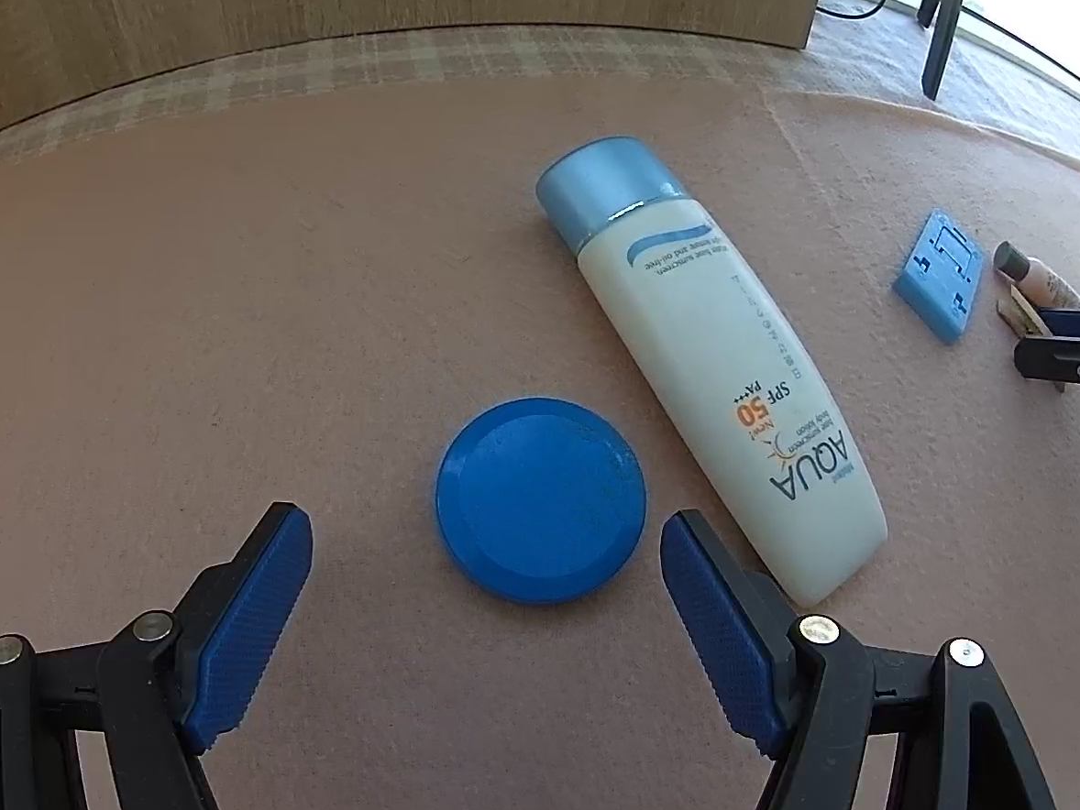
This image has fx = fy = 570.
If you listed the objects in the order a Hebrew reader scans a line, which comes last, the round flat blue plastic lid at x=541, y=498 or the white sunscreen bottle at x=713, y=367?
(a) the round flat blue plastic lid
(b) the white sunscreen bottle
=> (a) the round flat blue plastic lid
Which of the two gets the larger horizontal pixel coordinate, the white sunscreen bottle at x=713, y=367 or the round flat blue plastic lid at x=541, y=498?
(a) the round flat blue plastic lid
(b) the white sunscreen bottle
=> (b) the white sunscreen bottle
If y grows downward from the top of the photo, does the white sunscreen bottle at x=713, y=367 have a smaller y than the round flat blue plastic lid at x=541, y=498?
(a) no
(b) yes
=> (b) yes
